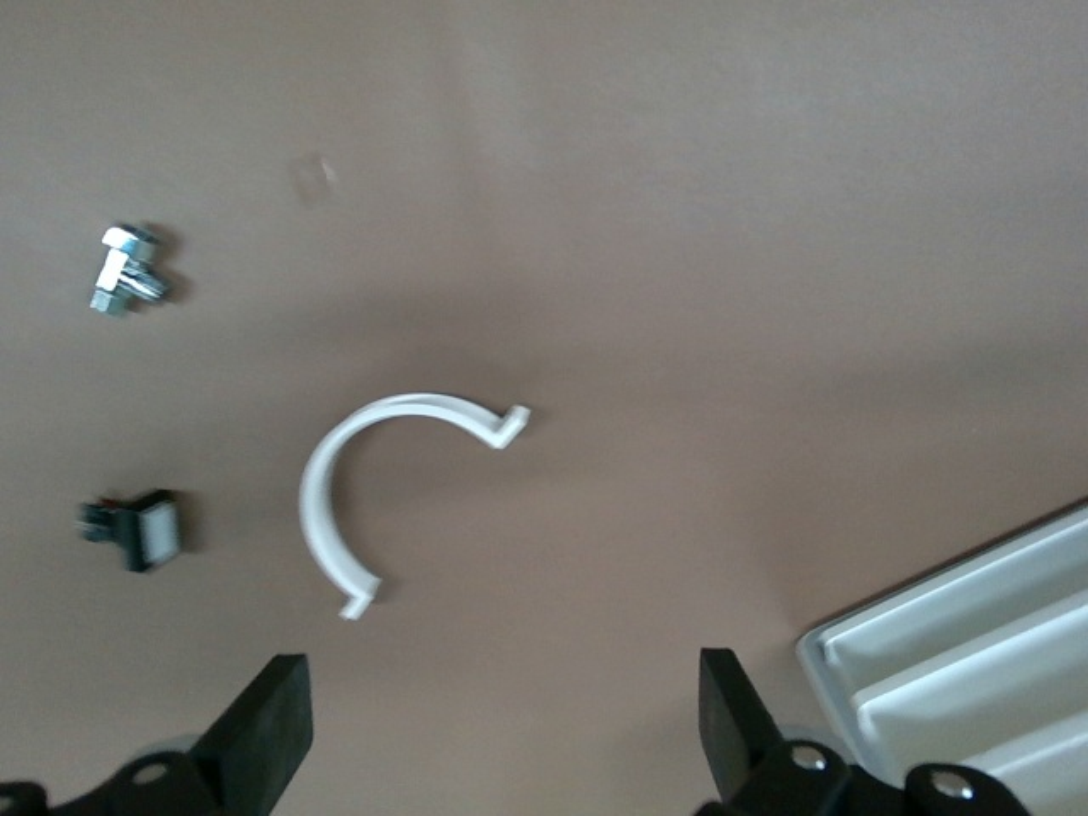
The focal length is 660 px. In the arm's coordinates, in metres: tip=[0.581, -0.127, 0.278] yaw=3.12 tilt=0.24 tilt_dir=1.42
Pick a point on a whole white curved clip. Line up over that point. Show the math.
Whole white curved clip: pixel (493, 429)
Spot straight below the gripper: (545, 373)
Offset right in the picture ≈ -0.033 m
Offset up in the picture ≈ -0.033 m
Picture right, in the arm's axes = (cos(yaw), sin(yaw)) = (cos(3.12), sin(3.12)) = (-1.000, 0.022)
Picture up, in the arm's axes = (-sin(yaw), cos(yaw)) = (-0.022, -1.000)
Move = offset right × picture right + offset up × picture up = -0.033 × (-1.000, 0.022) + (-0.033) × (-0.022, -1.000) = (0.034, 0.032) m
New position = tip + move = (0.581, -0.127) + (0.034, 0.032) = (0.615, -0.095) m
Length of the move = √(0.034² + 0.032²) = 0.047 m
Lined up before the move (within 0.02 m)? 0.047 ≥ 0.02, so no
